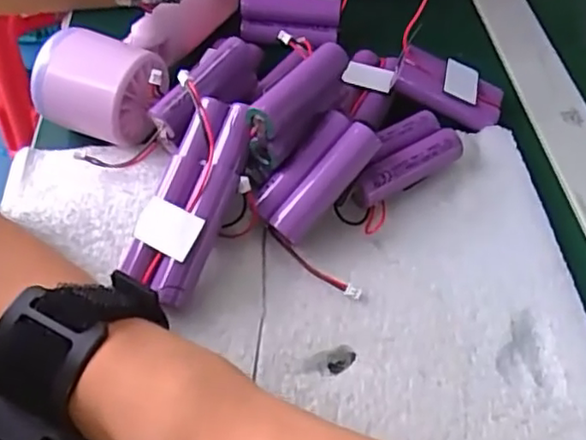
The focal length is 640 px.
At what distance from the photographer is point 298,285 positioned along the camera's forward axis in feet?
0.988

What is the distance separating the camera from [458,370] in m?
0.277

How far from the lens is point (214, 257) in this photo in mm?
314

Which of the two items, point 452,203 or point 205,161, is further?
point 452,203

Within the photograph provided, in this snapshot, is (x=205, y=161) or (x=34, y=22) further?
(x=34, y=22)

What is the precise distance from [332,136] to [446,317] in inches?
4.00

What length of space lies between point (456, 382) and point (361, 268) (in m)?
0.068

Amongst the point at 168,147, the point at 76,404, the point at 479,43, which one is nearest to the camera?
the point at 76,404

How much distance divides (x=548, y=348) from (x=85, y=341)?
194 mm

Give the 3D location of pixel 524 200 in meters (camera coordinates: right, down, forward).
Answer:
(0.123, -0.011, 0.335)

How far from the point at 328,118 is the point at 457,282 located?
0.334 feet

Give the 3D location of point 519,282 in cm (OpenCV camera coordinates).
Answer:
(10.7, 2.9, 30.1)

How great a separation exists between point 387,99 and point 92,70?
0.553ft

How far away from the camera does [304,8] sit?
0.408 meters

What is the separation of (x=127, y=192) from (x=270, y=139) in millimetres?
88

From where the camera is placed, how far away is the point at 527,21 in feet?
1.548

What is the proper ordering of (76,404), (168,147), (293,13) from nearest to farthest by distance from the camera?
(76,404) → (168,147) → (293,13)

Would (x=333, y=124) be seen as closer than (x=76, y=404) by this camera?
No

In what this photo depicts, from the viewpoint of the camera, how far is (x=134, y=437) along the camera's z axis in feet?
0.631

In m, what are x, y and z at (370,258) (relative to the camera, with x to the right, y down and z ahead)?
(0.038, 0.018, 0.313)

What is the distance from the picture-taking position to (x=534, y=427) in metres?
0.260

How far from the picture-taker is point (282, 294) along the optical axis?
0.982 feet

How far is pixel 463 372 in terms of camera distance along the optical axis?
10.88 inches
